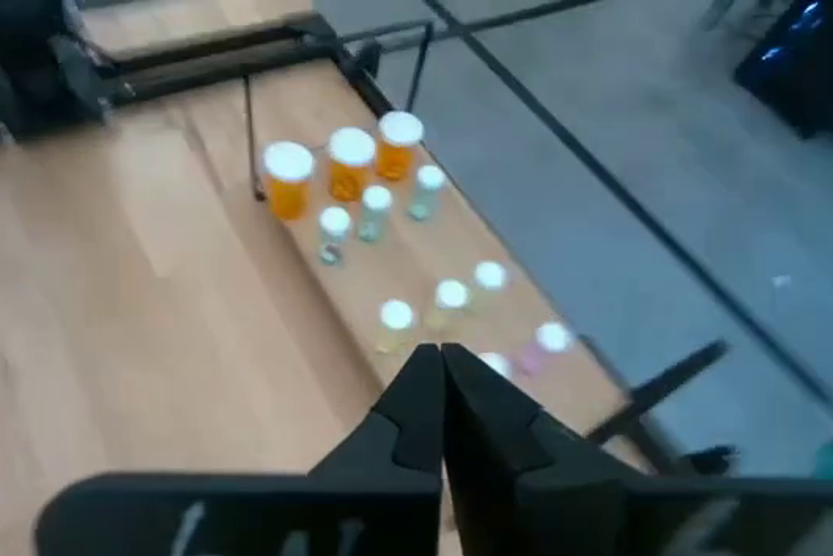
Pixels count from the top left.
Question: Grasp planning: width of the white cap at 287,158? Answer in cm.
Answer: 4.7 cm

